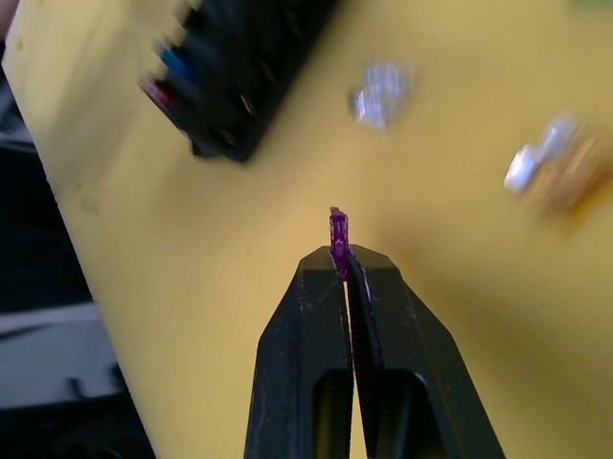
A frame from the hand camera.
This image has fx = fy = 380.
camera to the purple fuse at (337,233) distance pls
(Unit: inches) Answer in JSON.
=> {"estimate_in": 3.9}
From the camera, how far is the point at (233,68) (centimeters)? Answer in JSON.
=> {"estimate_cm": 12.8}
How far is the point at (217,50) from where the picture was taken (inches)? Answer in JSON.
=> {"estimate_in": 4.9}
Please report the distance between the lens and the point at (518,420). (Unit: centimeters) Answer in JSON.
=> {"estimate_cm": 8.3}
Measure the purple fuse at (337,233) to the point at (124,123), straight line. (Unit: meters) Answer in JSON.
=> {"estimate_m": 0.173}
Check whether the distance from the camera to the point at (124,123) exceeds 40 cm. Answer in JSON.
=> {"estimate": false}
